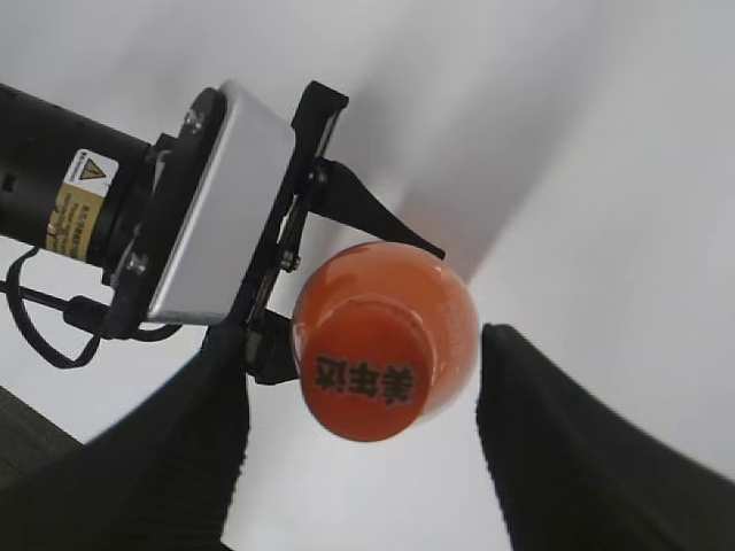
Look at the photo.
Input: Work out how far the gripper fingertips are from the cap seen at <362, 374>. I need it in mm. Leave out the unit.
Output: 2
